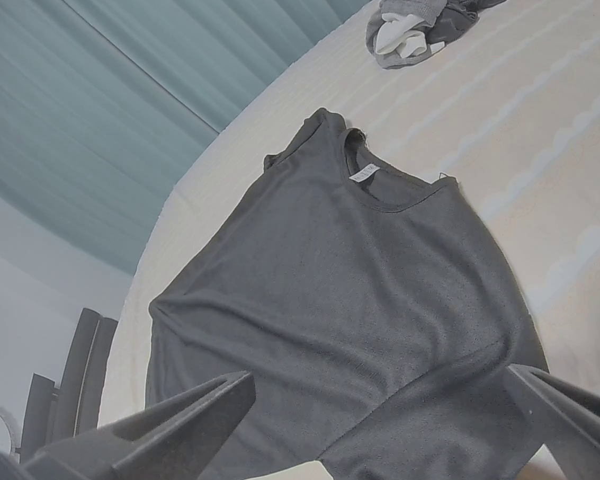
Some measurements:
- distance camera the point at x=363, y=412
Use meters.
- 0.169 meters, roughly.
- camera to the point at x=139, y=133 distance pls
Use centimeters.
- About 159.9 centimeters.
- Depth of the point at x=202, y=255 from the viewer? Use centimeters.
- 55.9 centimeters.
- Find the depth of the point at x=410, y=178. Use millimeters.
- The point at x=410, y=178 sits about 249 millimeters away.
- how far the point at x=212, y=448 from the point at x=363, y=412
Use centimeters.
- Roughly 13.2 centimeters in a straight line.
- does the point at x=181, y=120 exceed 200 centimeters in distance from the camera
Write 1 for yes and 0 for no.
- 0
